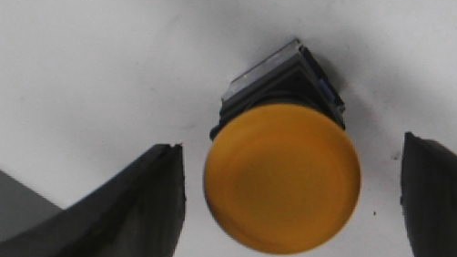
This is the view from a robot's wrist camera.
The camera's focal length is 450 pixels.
Am I right that the yellow button is wider than 70 mm? Write 1 for yes and 0 for no.
0

